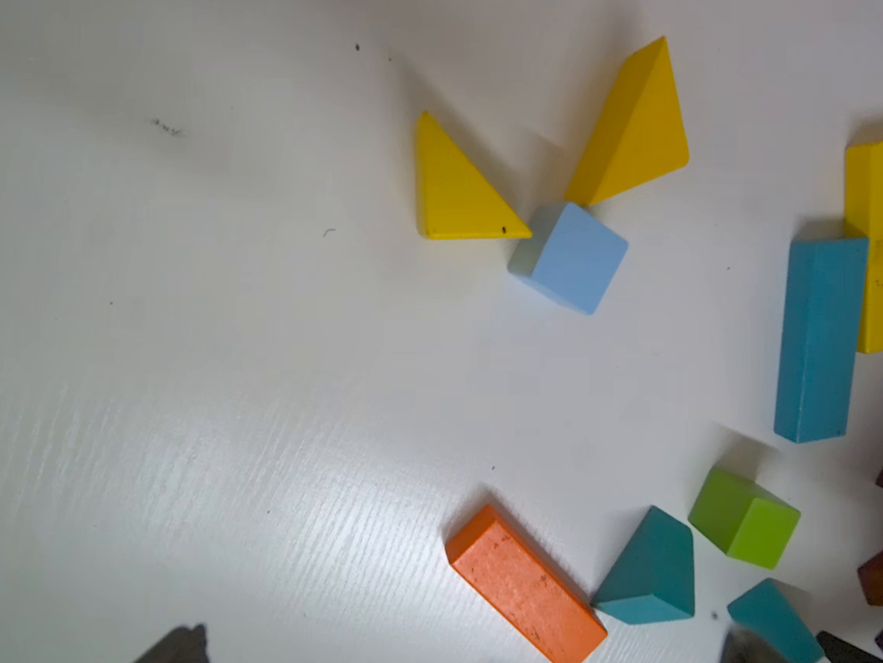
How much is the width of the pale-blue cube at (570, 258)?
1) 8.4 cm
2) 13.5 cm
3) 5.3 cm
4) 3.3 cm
4
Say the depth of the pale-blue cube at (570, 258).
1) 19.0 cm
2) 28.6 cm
1
